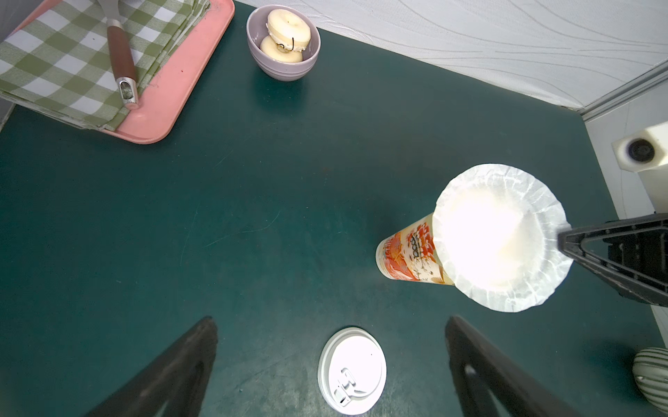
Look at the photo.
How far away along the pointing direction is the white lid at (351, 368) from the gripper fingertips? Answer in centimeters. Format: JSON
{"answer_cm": 11.2}

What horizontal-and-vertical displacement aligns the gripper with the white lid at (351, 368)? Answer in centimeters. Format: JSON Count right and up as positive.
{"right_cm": 2.5, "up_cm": -21.9}

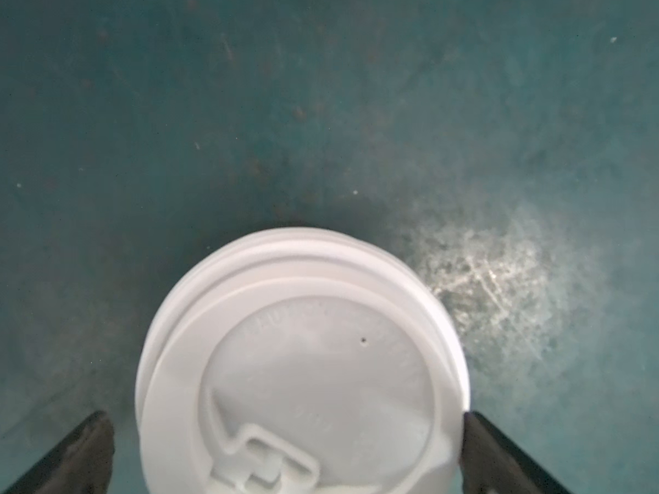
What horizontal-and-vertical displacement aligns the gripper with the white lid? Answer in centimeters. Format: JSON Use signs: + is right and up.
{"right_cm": 0.4, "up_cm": 2.0}

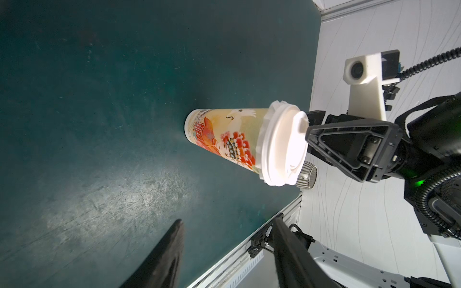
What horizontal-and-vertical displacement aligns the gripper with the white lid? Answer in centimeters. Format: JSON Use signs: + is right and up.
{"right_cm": 5.1, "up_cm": 1.5}

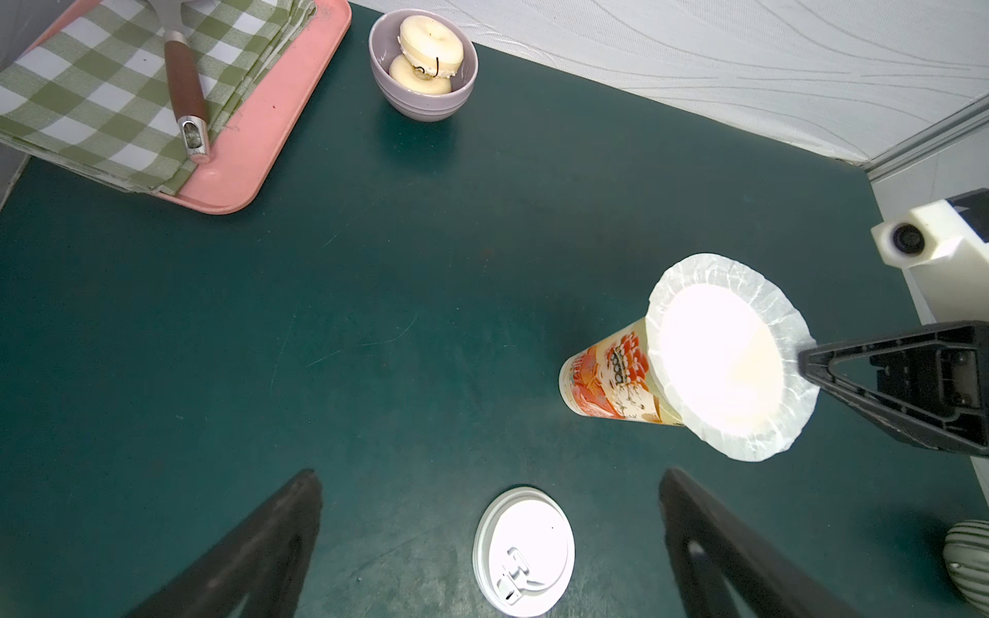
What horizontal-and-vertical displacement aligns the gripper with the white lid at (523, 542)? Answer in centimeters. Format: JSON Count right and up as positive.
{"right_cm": 2.9, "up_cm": -21.7}

